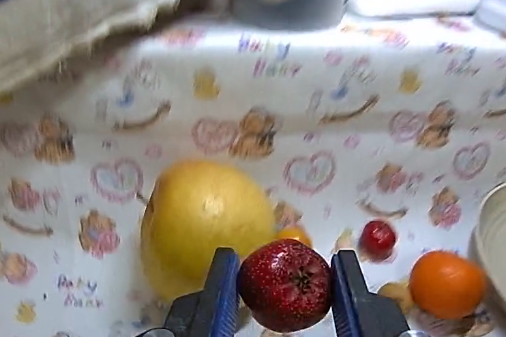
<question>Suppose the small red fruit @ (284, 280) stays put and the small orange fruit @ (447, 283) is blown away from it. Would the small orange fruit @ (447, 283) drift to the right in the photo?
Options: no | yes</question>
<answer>yes</answer>
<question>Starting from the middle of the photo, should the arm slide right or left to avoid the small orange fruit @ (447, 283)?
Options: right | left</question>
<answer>left</answer>
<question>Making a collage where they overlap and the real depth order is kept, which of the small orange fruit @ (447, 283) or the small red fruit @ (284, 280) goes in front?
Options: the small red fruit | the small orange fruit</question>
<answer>the small red fruit</answer>
